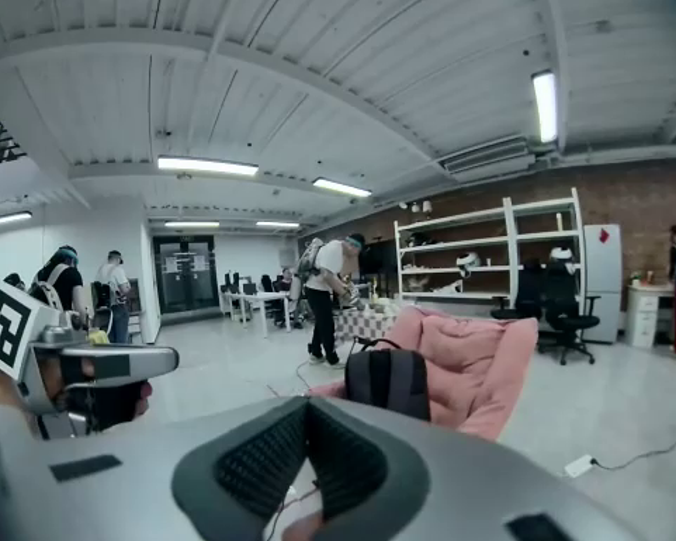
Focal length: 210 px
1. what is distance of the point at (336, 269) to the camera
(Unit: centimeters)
Somewhere near 213 centimeters.
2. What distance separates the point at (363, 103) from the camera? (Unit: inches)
It's about 78 inches away.
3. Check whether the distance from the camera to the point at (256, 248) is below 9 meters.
yes
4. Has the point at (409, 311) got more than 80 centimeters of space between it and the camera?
yes
